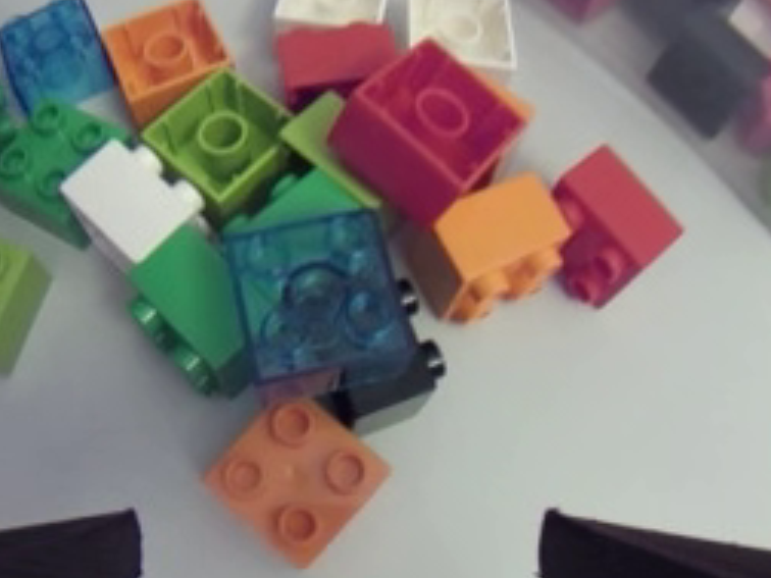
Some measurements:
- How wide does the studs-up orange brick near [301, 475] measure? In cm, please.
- Around 3cm across.
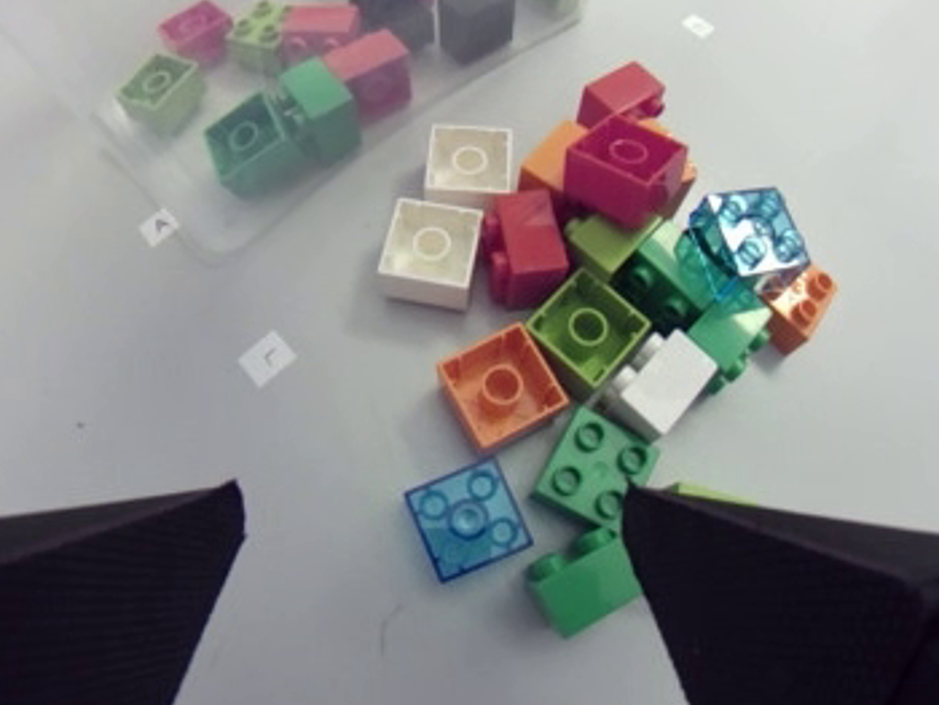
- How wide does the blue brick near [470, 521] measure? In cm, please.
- Around 3cm across.
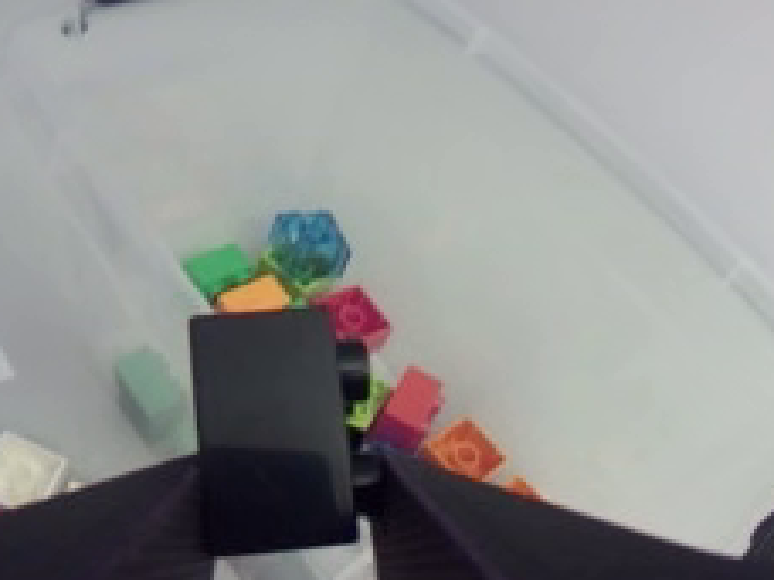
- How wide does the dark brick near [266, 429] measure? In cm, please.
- Around 2cm across.
